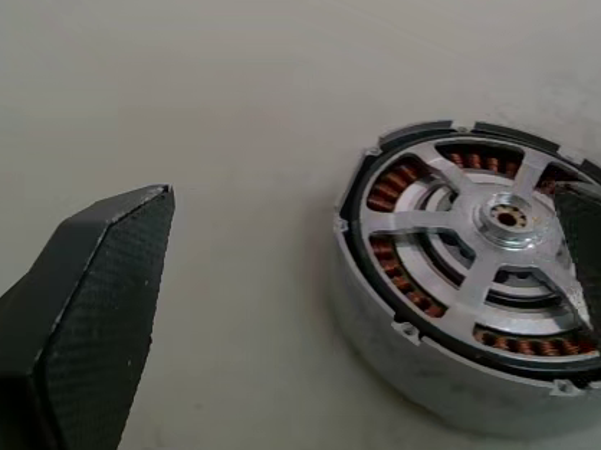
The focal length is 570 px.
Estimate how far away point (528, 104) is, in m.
0.258
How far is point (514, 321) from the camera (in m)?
0.140
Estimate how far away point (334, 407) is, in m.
0.146
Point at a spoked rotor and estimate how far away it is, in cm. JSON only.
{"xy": [489, 236], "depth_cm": 15.8}
